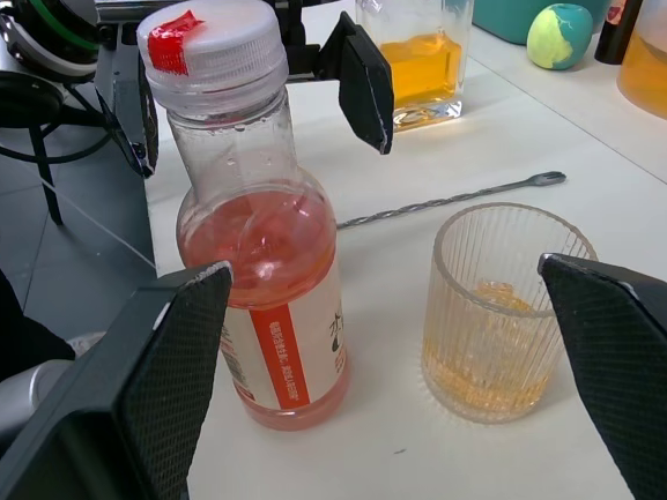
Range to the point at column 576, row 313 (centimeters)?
8.8 centimeters.
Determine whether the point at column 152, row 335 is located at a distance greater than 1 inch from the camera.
Yes.
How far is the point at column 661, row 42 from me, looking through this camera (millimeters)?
398 millimeters.
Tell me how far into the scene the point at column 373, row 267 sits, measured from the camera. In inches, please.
12.2 inches.
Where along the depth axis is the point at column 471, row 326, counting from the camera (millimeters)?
186 millimeters.
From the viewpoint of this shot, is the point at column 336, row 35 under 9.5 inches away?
Yes.
